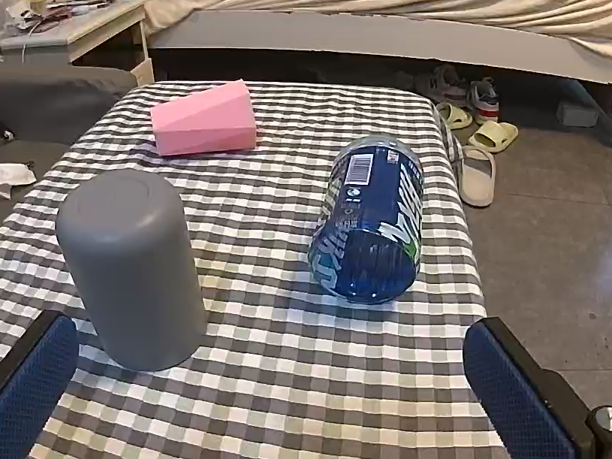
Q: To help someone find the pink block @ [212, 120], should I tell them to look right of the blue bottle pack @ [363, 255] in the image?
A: no
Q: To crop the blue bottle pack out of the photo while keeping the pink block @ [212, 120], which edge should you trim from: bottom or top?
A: bottom
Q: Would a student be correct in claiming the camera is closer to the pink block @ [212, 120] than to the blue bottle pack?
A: no
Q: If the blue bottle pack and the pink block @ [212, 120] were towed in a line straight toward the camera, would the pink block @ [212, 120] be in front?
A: no
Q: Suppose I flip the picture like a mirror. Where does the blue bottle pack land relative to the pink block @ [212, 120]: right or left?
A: left
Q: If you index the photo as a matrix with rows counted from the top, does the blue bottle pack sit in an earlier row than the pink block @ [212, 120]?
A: no
